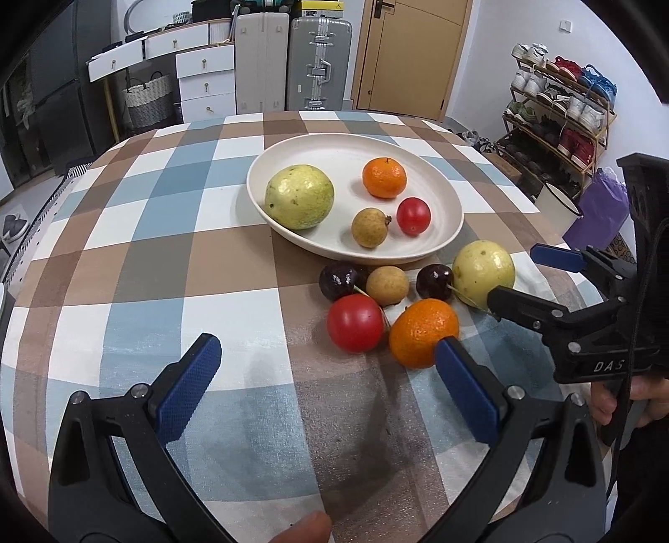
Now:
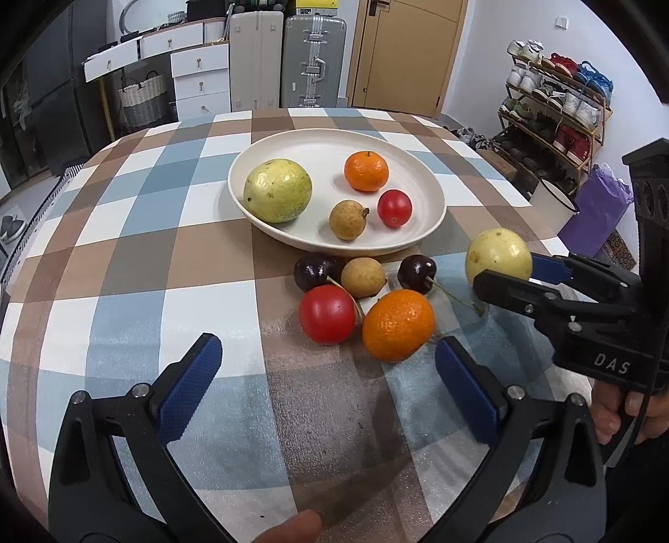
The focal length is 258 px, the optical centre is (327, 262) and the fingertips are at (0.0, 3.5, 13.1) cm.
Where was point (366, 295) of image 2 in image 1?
[390, 303]
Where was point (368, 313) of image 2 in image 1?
[396, 322]
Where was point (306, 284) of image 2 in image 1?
[333, 293]
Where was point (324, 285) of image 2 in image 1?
[352, 294]
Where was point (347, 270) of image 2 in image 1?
[373, 279]
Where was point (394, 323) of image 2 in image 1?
[423, 331]
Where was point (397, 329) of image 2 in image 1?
[426, 337]
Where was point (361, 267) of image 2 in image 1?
[387, 276]
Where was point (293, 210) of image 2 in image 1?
[317, 217]
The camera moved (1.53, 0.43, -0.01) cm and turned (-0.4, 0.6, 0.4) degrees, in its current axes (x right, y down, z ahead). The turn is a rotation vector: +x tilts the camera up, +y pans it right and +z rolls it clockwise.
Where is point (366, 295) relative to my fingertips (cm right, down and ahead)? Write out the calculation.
In image 1: (390, 303)
Lens distortion: too large to triangulate
Depth by eye ≈ 16.7 cm
Right of the camera = (x - centre x) * depth / focal length = (366 - 327) * 16.7 / 258 = 2.5 cm
Down from the camera = (y - centre y) * depth / focal length = (295 - 262) * 16.7 / 258 = 2.1 cm
From the fingertips = (right, down, depth) - fingertips = (2.5, 2.1, 16.7) - (0.0, 3.5, 13.1) = (2.5, -1.4, 3.6) cm
Between the fingers? no
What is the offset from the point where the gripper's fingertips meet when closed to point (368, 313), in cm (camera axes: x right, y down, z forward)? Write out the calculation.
In image 1: (396, 322)
Lens distortion: too large to triangulate
Depth by eye ≈ 13.8 cm
Right of the camera = (x - centre x) * depth / focal length = (368 - 327) * 13.8 / 258 = 2.2 cm
Down from the camera = (y - centre y) * depth / focal length = (313 - 262) * 13.8 / 258 = 2.7 cm
From the fingertips = (right, down, depth) - fingertips = (2.2, 2.7, 13.8) - (0.0, 3.5, 13.1) = (2.2, -0.8, 0.7) cm
Between the fingers? maybe
